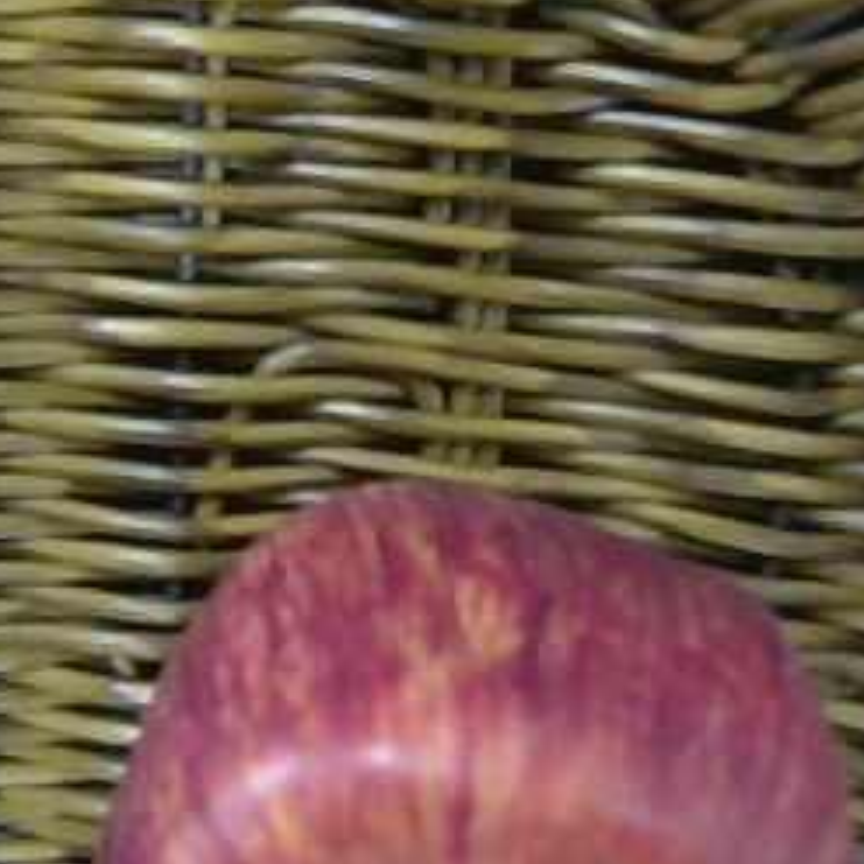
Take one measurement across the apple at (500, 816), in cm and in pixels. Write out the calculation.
Physical span ≈ 6.4 cm
Endpoints: (113, 816), (848, 816)
Span in the image = 848 - 113 = 735 px
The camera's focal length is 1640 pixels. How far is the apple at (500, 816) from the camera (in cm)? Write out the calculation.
Distance = focal length * physical span / span in the image = 1640 * 6.4 / 735 = 14.3 cm
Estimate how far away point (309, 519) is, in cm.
16.1
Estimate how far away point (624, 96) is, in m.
0.19
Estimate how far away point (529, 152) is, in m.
0.19
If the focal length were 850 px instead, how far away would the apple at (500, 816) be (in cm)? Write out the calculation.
Distance = focal length * physical span / span in the image = 850 * 6.4 / 735 = 7.4 cm
